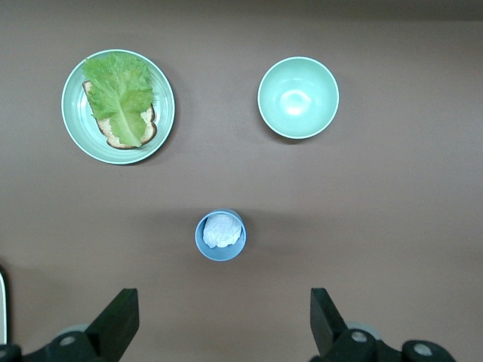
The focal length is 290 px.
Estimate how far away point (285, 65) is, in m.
0.494
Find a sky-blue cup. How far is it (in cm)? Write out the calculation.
Position in the image: (219, 254)
Opposite edges: (209, 213), (232, 258)
Apparent size = √((232 - 209)² + (258 - 213)²) = 51 px
Actual size ≈ 8.9 cm
Distance from the camera = focal length · actual size / apparent size = 290 · 8.9 / 51 = 50.6 cm
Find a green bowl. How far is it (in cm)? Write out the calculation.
Position in the image: (297, 90)
Opposite edges: (298, 56), (298, 138)
Apparent size = 138 - 56 = 82 px
Actual size ≈ 13.5 cm
Distance from the camera = focal length · actual size / apparent size = 290 · 13.5 / 82 = 47.7 cm
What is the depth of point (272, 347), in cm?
57.8
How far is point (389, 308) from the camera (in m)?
0.573
